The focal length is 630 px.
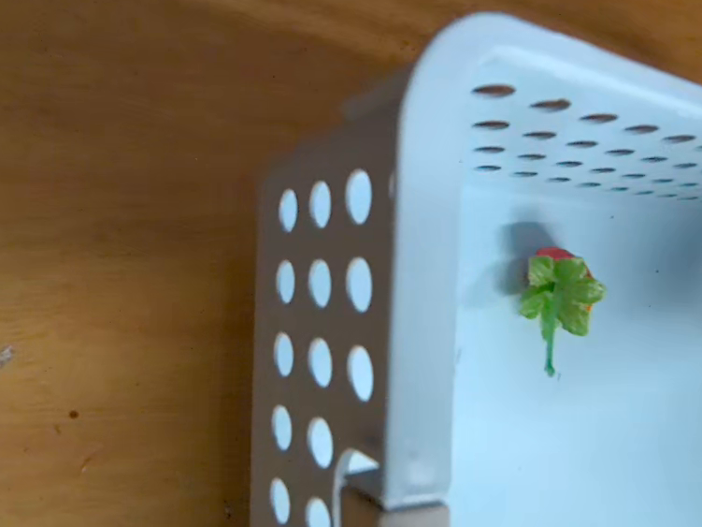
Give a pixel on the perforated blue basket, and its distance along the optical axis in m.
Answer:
(675, 130), 0.160 m

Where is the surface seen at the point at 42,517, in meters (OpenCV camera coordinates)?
(-0.086, 0.066, 0.182)

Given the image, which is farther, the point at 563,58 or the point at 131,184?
the point at 131,184

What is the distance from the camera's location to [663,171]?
0.214 metres

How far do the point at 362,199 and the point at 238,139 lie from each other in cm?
12.5

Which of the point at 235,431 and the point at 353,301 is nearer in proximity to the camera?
the point at 353,301

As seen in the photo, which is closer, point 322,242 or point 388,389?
point 388,389

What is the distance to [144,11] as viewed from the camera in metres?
0.216

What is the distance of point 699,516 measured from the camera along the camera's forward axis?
28.3cm

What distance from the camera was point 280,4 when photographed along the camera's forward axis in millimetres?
241

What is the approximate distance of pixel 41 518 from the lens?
7.18 inches

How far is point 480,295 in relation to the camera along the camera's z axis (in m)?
0.222

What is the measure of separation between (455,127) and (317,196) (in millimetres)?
40

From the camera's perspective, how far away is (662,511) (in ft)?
0.890

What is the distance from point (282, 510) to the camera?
0.496ft

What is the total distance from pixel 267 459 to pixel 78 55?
0.136 meters

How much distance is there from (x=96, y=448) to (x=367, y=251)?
13.2cm

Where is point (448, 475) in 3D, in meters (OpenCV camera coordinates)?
(0.014, 0.027, 0.087)
